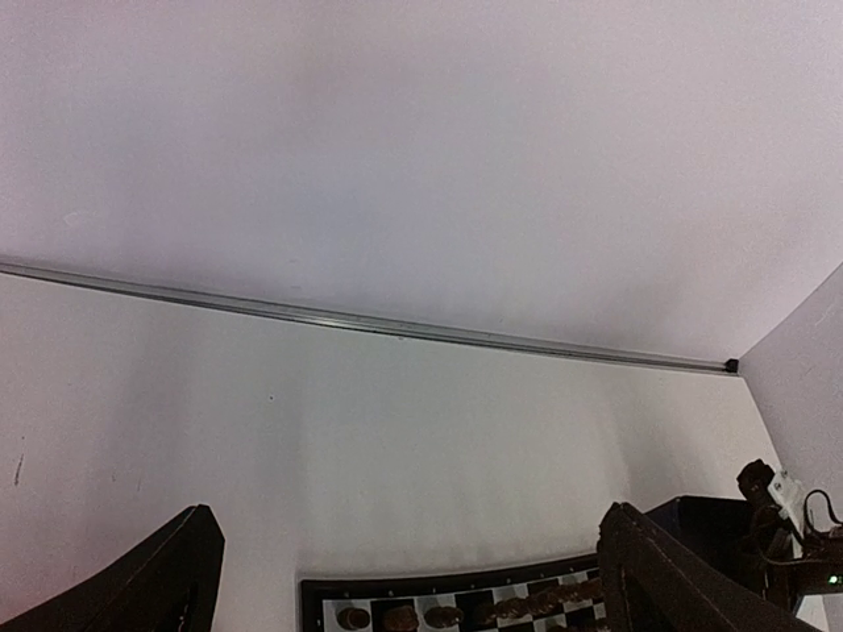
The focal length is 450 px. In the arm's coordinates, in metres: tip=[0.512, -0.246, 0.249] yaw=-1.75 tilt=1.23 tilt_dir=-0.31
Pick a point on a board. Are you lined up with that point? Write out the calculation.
Board: at (326, 598)
Where the gripper would land, going straight down: (284, 610)
Offset right in the image ≈ 0.025 m
Offset up in the image ≈ 0.011 m
Image right, in the arm's axes = (cos(yaw), sin(yaw)) = (cos(-1.75), sin(-1.75)) = (-0.178, -0.984)
Image up, in the arm's axes = (-sin(yaw), cos(yaw)) = (0.984, -0.178)
Move = offset right * image right + offset up * image up = 0.025 * (-0.178, -0.984) + 0.011 * (0.984, -0.178) = (0.006, -0.027) m
New position = tip + move = (0.512, -0.246) + (0.006, -0.027) = (0.518, -0.273) m
Distance to move = sqrt(0.006^2 + (-0.027)^2) = 0.028 m
Lined up (within 0.02 m)? 0.028 >= 0.02, so no
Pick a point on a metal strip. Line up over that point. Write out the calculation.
Metal strip: at (182, 296)
Where the gripper would land, going straight down: (284, 610)
Offset right in the image ≈ -0.143 m
Offset up in the image ≈ 0.258 m
Image right, in the arm's axes = (cos(yaw), sin(yaw)) = (cos(-1.75), sin(-1.75)) = (-0.178, -0.984)
Image up, in the arm's axes = (-sin(yaw), cos(yaw)) = (0.984, -0.178)
Move = offset right * image right + offset up * image up = -0.143 * (-0.178, -0.984) + 0.258 * (0.984, -0.178) = (0.279, 0.095) m
New position = tip + move = (0.512, -0.246) + (0.279, 0.095) = (0.791, -0.151) m
Distance to move = sqrt(0.279^2 + 0.095^2) = 0.295 m
Lined up before moving (within 0.02 m)? 0.295 >= 0.02, so no
